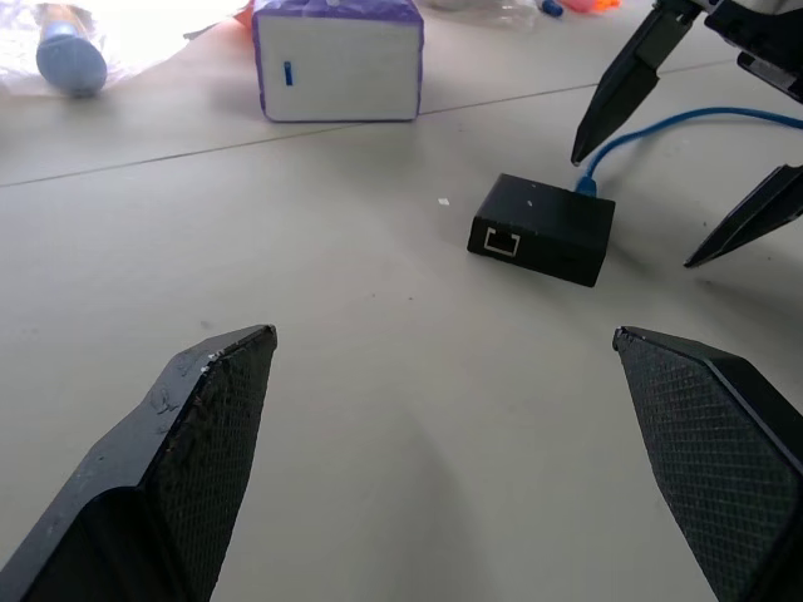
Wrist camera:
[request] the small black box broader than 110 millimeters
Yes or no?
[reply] No
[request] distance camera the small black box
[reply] 210 millimeters
